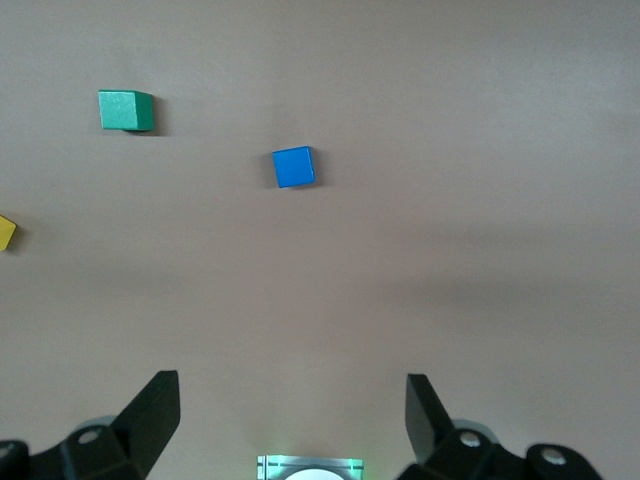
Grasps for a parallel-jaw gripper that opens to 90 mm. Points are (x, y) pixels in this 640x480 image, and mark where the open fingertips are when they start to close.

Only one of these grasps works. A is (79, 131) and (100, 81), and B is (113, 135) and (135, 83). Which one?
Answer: B

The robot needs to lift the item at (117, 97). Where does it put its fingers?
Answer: [[125, 86], [125, 136]]

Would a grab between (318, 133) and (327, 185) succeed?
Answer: No

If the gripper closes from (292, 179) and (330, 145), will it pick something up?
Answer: No

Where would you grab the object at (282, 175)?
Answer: [[270, 170], [320, 161]]

